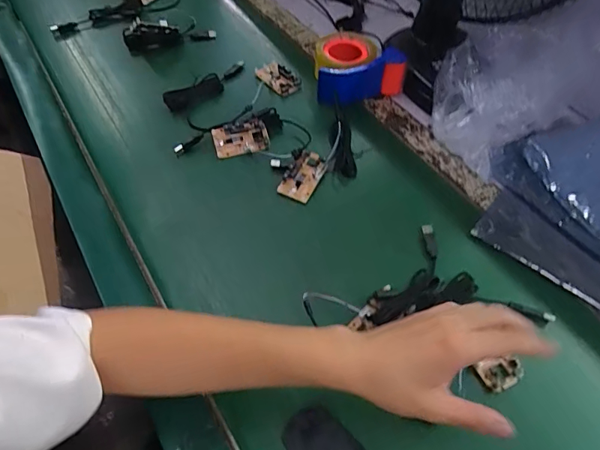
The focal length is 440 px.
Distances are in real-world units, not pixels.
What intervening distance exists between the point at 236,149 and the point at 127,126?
0.202 meters

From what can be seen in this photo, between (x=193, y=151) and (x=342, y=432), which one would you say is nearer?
(x=342, y=432)

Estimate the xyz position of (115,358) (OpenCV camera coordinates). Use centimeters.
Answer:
(-15.0, 10.8, 35.3)

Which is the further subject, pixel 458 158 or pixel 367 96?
pixel 367 96

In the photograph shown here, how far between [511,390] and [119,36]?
872 mm

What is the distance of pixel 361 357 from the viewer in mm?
341

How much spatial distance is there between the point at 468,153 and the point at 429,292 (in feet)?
0.835

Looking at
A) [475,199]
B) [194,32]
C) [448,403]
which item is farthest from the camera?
[194,32]

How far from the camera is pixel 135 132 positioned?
2.268ft

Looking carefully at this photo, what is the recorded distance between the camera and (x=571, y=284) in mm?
520

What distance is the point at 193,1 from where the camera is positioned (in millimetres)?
1026

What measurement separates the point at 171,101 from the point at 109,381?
46.2 centimetres

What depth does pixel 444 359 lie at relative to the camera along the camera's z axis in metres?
0.332

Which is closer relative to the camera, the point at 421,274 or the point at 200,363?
the point at 200,363

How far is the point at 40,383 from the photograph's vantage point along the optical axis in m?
0.294

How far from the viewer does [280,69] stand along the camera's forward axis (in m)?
0.766

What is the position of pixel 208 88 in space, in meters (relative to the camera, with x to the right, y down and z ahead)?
(-0.153, -0.229, 0.734)

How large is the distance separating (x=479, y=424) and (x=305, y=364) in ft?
0.464

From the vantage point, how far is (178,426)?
406 mm

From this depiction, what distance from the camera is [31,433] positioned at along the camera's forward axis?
0.296 m

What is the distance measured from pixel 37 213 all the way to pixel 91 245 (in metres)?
0.091

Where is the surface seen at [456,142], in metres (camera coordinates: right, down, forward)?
(0.233, -0.122, 0.649)

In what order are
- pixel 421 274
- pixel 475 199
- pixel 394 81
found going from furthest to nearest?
pixel 394 81, pixel 475 199, pixel 421 274
